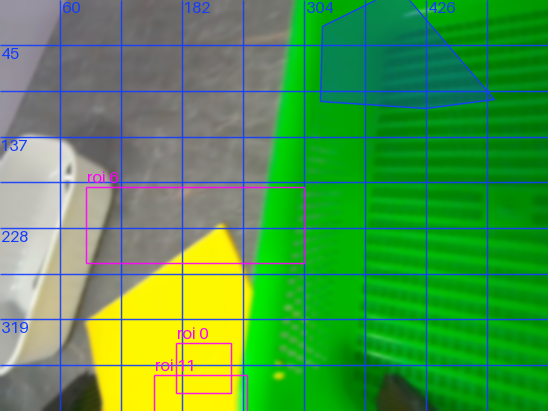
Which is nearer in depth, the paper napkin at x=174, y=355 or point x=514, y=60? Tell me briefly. That's point x=514, y=60.
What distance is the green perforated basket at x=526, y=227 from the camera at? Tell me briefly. It's 23.4 cm away.
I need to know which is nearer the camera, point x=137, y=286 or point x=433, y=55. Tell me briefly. The nearer one is point x=433, y=55.
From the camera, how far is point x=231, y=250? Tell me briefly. The camera is 31.2 cm from point x=231, y=250.
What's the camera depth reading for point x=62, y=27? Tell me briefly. 52.6 cm from the camera.
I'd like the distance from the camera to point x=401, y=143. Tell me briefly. Somewhere near 27.6 cm.
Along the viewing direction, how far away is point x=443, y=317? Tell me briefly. Its depth is about 24.1 cm.
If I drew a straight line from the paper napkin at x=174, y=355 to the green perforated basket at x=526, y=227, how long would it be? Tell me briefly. Best guess: 29.4 cm.
